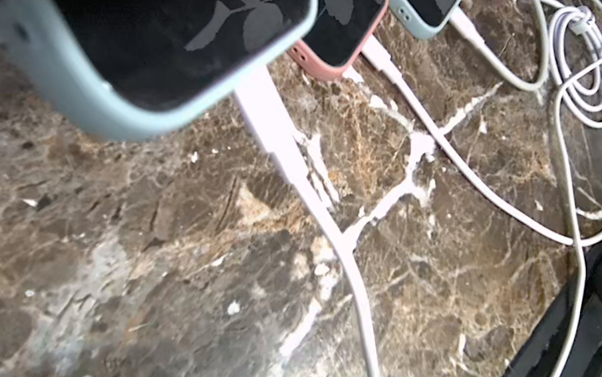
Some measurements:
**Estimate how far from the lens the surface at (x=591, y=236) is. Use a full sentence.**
By my estimate, the surface at (x=591, y=236) is 291 mm from the camera.

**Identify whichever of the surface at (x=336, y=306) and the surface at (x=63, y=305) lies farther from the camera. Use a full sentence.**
Of the surface at (x=336, y=306) and the surface at (x=63, y=305), the more remote from the camera is the surface at (x=336, y=306).

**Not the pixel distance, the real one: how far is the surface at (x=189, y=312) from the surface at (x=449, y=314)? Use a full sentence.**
Between the surface at (x=189, y=312) and the surface at (x=449, y=314), the distance is 123 mm.

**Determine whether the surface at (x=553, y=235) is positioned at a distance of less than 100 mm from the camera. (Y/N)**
N.

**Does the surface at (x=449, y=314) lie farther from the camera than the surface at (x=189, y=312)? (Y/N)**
Y.

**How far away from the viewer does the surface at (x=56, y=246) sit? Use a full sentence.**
The depth at the surface at (x=56, y=246) is 138 mm.

